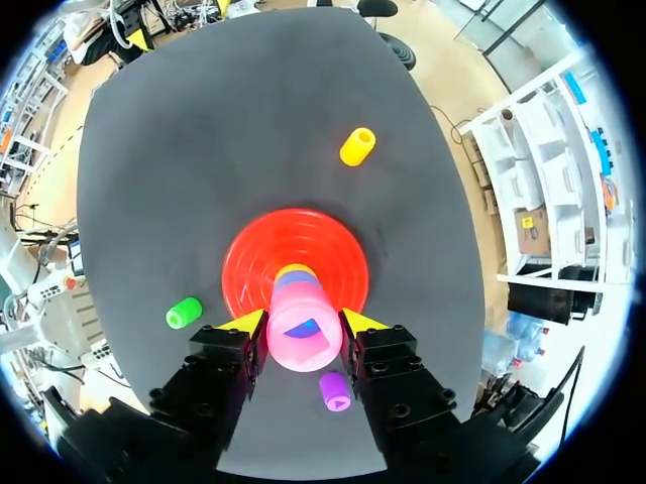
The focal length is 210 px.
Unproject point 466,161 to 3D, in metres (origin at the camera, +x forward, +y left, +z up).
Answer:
(1.093, -1.050, 0.497)

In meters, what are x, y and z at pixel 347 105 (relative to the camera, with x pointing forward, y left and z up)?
(0.265, -0.053, 0.189)

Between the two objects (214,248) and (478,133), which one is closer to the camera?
(214,248)

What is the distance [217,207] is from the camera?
9.63 inches

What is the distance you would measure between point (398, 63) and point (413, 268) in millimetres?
373

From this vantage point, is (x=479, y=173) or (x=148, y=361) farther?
(x=479, y=173)

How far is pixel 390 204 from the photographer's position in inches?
10.36

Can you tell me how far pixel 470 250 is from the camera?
27.2 centimetres

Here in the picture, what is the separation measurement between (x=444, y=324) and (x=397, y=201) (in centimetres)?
20.6

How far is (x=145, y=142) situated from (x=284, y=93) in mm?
229

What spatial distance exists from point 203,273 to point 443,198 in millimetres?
348

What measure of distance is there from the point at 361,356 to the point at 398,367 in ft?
0.050

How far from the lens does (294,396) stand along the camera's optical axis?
9.41 inches

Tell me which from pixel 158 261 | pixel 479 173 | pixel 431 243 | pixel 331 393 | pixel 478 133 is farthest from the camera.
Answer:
pixel 479 173

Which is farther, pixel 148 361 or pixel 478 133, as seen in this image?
pixel 478 133

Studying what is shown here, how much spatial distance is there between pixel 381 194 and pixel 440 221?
0.338 ft

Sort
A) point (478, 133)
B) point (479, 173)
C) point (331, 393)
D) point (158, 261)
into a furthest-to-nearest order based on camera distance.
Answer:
1. point (479, 173)
2. point (478, 133)
3. point (158, 261)
4. point (331, 393)

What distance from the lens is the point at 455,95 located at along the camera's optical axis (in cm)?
110.9

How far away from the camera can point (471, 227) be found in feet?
0.900

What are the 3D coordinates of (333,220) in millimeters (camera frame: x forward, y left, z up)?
(234, -25, 17)

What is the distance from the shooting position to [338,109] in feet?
0.865

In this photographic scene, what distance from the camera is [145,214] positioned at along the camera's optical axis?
0.234 metres

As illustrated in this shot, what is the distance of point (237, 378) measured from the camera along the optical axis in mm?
61
